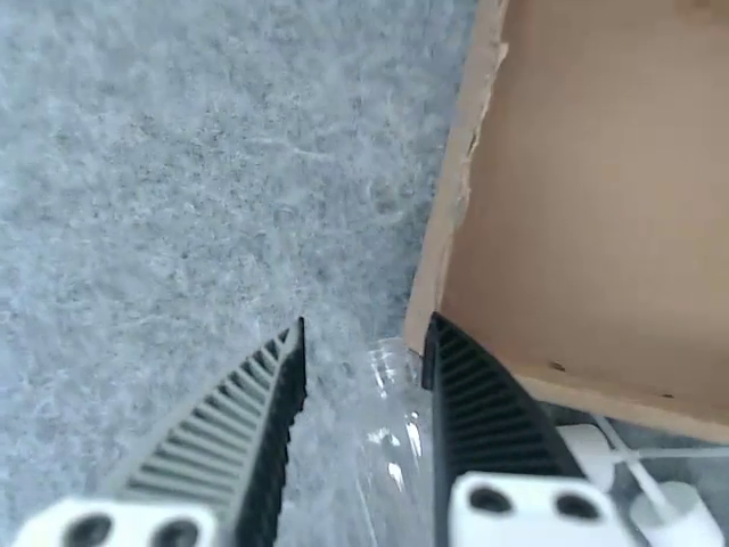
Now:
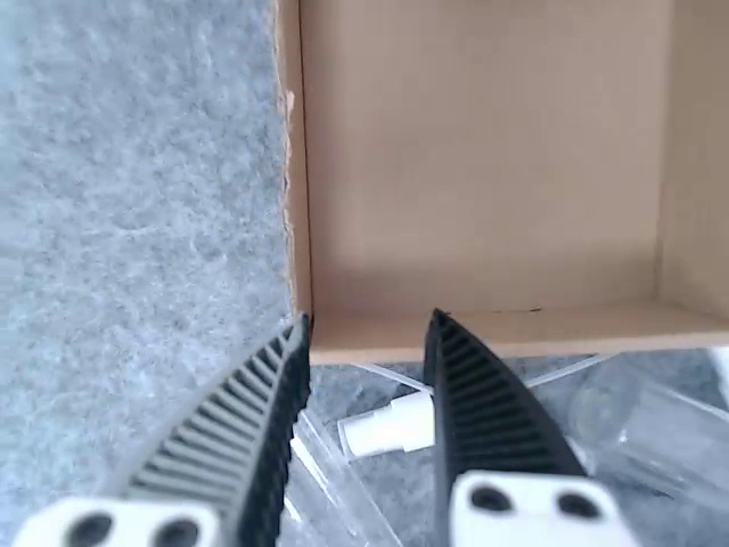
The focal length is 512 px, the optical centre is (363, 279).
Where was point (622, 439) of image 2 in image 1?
out of view
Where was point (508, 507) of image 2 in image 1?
on the gripper
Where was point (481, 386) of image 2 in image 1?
on the gripper
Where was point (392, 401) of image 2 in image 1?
hidden
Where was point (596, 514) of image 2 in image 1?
on the gripper
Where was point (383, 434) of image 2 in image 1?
hidden
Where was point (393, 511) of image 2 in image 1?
out of view
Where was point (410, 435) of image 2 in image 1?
hidden
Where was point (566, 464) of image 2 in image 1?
on the gripper
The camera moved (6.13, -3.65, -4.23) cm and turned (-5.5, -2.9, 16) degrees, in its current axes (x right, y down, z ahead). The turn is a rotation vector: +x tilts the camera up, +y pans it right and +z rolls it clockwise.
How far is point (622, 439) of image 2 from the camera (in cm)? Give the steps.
Match in image 1: out of view, so can't triangulate
Estimated depth ≈ 21.9 cm
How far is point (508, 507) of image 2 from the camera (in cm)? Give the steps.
Match in image 1: it moves with the camera, so can't triangulate
Estimated depth ≈ 7.2 cm
